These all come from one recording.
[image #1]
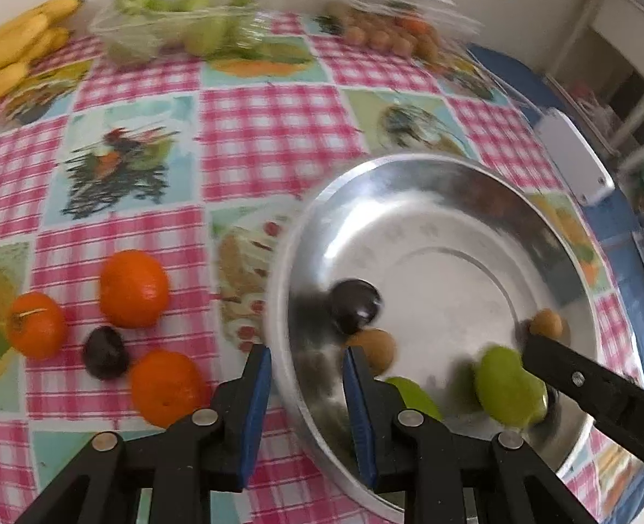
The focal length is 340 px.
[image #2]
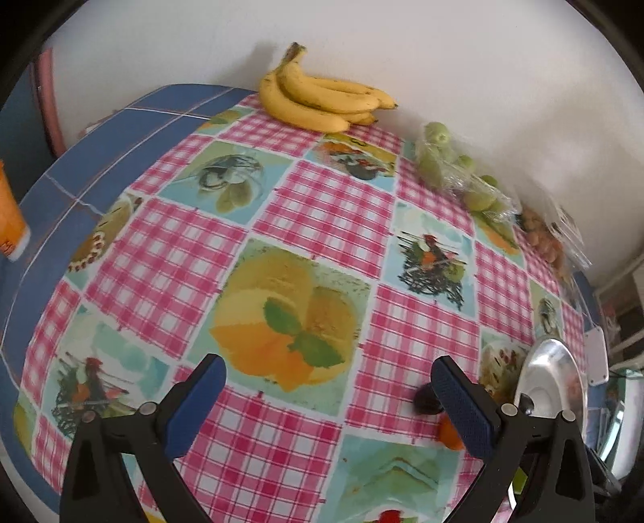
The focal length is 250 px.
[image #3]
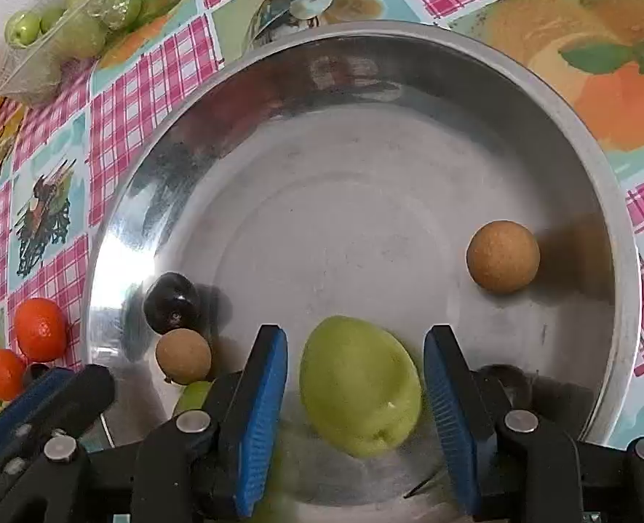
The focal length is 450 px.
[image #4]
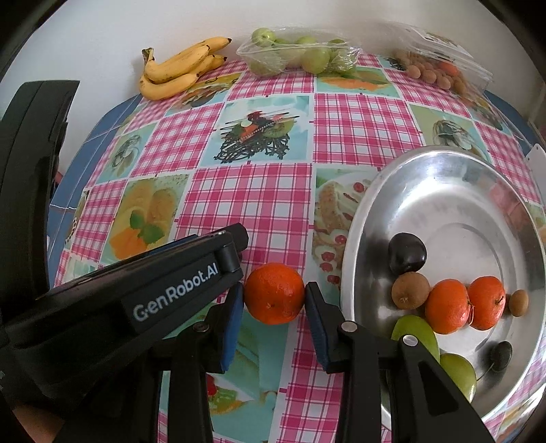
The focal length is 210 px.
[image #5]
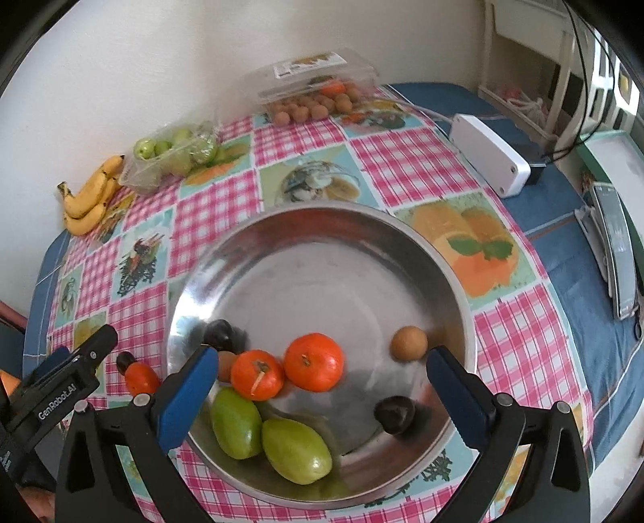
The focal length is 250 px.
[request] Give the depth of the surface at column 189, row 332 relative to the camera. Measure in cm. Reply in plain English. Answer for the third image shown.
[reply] Roughly 18.7 cm.
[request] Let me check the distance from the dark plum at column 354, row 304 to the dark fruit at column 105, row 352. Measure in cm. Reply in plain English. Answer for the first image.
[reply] 12.6 cm
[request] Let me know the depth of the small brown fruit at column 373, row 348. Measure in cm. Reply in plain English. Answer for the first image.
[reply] 15.7 cm or so.
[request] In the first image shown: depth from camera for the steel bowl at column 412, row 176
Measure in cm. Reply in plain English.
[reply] Maybe 21.6 cm.
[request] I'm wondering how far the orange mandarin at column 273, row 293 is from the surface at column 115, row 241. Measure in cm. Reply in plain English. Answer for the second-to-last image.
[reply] Estimated: 21.0 cm.
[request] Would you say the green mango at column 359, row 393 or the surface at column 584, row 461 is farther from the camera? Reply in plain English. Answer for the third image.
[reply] My answer is the green mango at column 359, row 393.
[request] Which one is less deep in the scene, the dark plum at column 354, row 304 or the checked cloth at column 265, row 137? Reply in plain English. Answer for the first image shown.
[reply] Pretty sure it's the dark plum.
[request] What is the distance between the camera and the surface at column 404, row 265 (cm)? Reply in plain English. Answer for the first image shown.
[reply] 20.8 cm.
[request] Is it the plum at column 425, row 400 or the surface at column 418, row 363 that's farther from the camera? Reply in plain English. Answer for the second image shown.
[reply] The surface at column 418, row 363 lies farther out.
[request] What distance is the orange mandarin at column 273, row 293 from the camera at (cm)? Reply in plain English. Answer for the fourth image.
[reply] Maybe 11.2 cm.
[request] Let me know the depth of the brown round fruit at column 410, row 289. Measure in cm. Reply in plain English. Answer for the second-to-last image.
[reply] Roughly 10.5 cm from the viewpoint.
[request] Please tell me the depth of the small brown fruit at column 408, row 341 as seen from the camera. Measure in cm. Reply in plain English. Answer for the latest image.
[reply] Looks like 15.2 cm.
